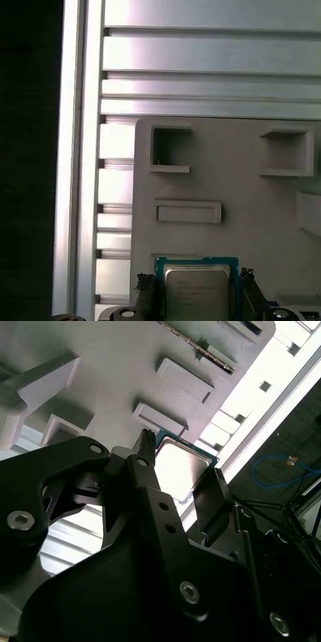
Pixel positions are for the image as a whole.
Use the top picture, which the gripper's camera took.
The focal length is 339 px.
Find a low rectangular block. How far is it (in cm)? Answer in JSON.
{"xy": [188, 213], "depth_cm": 28.2}
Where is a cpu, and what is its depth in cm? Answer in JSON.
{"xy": [194, 300], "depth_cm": 14.7}
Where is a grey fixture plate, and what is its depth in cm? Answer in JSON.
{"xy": [245, 237], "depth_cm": 29.1}
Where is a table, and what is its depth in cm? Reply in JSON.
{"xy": [263, 48], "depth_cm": 30.4}
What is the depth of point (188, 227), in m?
0.291
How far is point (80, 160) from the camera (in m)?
0.303
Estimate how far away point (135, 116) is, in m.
0.304
